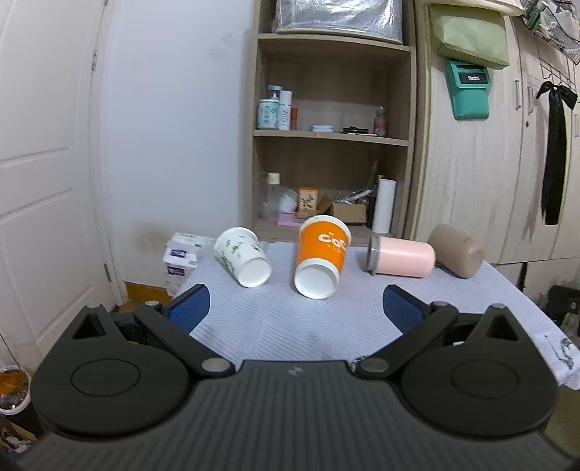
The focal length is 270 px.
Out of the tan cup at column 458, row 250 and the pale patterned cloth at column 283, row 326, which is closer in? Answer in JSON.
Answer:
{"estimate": "pale patterned cloth"}
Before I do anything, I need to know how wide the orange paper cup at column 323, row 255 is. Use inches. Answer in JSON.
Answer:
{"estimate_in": 2.7}
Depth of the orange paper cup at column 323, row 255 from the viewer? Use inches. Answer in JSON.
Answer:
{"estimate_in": 14.3}
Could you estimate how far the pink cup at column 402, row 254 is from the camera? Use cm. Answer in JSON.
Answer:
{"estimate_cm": 41.7}
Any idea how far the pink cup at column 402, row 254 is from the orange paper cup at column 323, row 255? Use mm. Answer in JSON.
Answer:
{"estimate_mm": 149}
